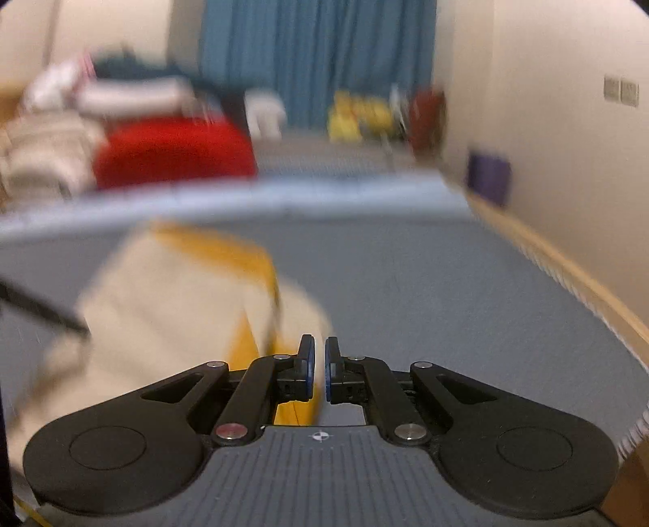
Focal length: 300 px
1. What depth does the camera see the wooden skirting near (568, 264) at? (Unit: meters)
The depth is 0.606 meters.
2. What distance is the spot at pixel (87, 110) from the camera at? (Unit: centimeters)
The spot at pixel (87, 110) sits about 75.4 centimeters away.
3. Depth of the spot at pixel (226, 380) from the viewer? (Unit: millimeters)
The camera is 86 millimeters from the spot at pixel (226, 380).
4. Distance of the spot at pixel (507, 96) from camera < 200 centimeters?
Yes
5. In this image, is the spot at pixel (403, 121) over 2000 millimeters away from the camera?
No
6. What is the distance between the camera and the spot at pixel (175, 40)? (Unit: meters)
It's about 1.095 meters away.
